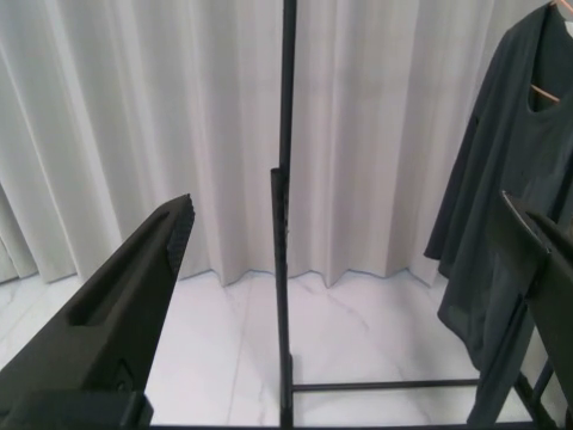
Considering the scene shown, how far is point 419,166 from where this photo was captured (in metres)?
1.396

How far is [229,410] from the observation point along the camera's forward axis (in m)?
1.116

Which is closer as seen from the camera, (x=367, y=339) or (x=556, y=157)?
(x=556, y=157)

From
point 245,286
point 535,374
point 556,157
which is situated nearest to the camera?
point 556,157

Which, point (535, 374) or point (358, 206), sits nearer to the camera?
point (535, 374)

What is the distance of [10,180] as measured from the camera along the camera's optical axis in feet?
4.586

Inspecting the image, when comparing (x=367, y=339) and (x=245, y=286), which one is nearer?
(x=367, y=339)

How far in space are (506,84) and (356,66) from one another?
62.5cm

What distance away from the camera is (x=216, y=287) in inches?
62.08

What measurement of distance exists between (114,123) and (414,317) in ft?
4.118

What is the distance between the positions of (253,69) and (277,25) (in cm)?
15.2

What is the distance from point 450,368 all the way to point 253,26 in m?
1.235

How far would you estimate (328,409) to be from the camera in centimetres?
111.0

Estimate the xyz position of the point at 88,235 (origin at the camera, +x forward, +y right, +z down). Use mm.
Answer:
(1517, -748, 80)

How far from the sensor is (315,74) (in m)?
1.247

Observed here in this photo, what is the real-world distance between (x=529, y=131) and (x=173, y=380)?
1.159 m

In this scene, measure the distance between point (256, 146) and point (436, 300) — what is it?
902mm

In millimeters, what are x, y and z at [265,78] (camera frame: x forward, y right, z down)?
(1256, -65, -440)

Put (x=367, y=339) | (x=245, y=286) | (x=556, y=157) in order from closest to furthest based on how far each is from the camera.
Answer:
(x=556, y=157) < (x=367, y=339) < (x=245, y=286)

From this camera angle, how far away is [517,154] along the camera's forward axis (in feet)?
2.287

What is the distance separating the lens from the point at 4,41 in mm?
1167

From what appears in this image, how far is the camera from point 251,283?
1.588m

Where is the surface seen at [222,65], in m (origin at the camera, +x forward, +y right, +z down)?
(1.236, -0.199, -0.472)
